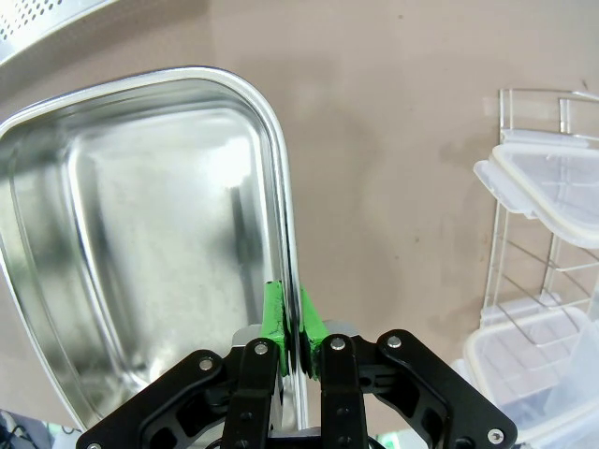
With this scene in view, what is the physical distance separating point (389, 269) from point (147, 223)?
223 mm

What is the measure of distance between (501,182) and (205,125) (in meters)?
0.212

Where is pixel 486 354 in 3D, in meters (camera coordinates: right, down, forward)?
(0.184, 0.125, 0.293)

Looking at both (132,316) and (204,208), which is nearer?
(204,208)

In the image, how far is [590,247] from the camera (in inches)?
6.03

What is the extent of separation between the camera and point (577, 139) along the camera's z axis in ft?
0.933

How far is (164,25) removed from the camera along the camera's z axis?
0.249 metres

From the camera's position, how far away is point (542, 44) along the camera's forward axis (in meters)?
0.255

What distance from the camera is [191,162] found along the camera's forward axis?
0.750ft

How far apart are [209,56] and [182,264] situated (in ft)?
0.587

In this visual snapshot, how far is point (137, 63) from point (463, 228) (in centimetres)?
35.0

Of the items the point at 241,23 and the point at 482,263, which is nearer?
the point at 241,23

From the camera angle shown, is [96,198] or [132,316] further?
[132,316]

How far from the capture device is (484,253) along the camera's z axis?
31.9cm

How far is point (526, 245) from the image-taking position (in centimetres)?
31.8

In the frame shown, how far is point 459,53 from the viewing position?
261 millimetres

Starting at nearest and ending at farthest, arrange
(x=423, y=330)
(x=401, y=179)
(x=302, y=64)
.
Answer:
1. (x=302, y=64)
2. (x=401, y=179)
3. (x=423, y=330)

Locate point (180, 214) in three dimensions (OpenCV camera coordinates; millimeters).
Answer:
(-93, -12, 245)

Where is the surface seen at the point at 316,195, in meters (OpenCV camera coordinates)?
(0.012, -0.030, 0.298)

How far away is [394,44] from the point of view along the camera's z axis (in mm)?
260

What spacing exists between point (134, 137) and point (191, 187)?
58 mm

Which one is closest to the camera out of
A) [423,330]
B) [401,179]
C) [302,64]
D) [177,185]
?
[177,185]

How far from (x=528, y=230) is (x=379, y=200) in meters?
0.178
